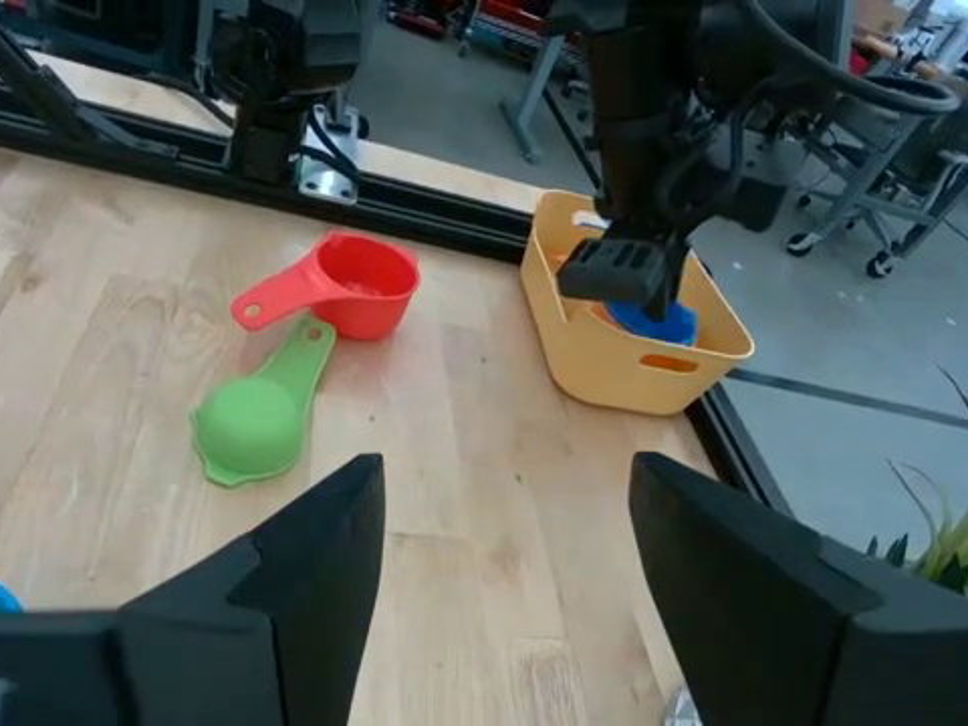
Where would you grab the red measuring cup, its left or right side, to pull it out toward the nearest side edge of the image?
left
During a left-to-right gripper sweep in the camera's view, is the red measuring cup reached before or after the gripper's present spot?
before
